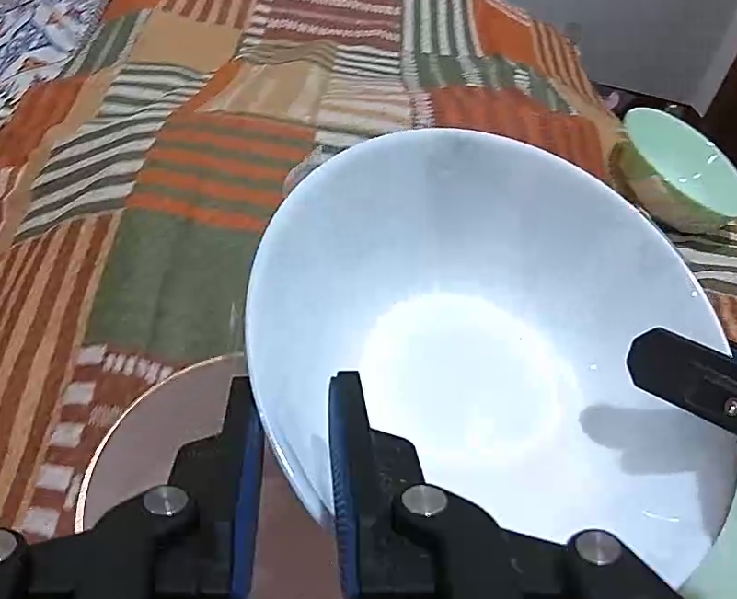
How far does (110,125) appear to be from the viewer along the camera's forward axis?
410 mm

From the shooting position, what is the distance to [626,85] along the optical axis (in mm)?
2032

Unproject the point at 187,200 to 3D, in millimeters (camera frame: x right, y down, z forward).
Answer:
(-117, -64, 351)

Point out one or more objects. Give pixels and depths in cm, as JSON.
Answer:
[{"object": "pink plate", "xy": [132, 454], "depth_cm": 20.9}, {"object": "large white bowl", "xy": [478, 335], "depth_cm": 17.5}, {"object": "patchwork bedspread", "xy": [120, 206], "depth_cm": 34.0}]

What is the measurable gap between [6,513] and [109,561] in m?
0.23

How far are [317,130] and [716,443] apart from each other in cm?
36.0

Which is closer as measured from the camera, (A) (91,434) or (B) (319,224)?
(B) (319,224)

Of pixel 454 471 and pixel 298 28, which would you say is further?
pixel 298 28

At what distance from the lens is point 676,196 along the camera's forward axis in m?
0.40

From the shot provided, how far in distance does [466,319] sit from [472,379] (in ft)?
0.06

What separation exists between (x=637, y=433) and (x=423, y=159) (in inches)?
4.22

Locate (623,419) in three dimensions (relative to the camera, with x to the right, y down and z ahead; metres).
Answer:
(0.081, 0.039, 0.164)

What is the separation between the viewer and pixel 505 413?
0.545 feet

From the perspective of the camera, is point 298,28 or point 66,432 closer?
point 66,432

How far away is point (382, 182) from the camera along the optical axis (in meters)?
0.15

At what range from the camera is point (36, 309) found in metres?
0.30

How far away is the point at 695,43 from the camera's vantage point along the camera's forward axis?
191.7 centimetres

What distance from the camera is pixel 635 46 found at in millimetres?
1874
